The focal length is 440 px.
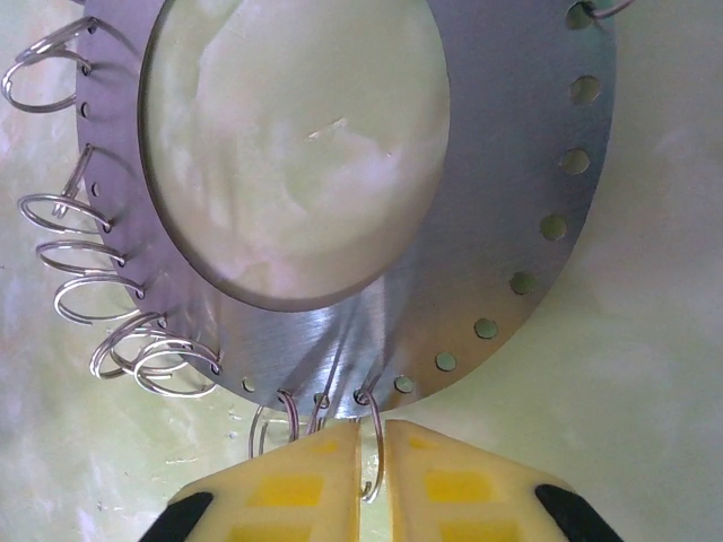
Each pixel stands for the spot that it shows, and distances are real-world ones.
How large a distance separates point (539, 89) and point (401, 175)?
3.0 cm

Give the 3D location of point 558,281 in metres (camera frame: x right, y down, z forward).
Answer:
(0.037, 0.002, 0.083)

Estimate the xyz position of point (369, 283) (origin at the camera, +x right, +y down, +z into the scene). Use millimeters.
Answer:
(1, 3, 100)

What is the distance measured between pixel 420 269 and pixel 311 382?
0.04m

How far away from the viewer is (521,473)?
0.07 meters

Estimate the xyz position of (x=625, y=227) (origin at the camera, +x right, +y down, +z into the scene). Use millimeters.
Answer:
(46, -8, 76)

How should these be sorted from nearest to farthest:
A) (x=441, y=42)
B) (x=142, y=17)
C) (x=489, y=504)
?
1. (x=489, y=504)
2. (x=441, y=42)
3. (x=142, y=17)

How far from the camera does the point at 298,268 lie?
10.7 centimetres

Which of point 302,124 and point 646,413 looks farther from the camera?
point 302,124

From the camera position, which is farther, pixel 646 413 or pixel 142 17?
pixel 142 17

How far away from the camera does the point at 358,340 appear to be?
0.331ft

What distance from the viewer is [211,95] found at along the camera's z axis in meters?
0.11

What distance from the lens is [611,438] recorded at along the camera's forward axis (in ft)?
0.27

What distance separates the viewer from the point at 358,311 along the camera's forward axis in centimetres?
10.0

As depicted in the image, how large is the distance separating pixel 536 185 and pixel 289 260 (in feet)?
0.19

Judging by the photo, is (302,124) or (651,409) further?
(302,124)

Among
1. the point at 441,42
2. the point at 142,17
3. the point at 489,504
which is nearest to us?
the point at 489,504

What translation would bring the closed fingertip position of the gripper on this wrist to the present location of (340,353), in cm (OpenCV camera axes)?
(-0.7, -1.7, 1.1)

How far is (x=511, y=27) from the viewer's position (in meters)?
0.08

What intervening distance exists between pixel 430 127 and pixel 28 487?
0.22 m

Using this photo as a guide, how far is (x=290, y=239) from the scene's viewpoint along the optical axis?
107mm

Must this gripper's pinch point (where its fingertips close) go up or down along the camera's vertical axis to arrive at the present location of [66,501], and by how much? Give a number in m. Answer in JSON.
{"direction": "down", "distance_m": 0.056}

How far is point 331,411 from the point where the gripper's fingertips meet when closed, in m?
0.02

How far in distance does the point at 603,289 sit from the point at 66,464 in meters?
0.20

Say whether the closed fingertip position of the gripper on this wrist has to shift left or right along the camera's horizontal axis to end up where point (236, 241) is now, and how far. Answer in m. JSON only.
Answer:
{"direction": "left", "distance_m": 0.035}

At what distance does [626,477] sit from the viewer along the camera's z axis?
0.08 m
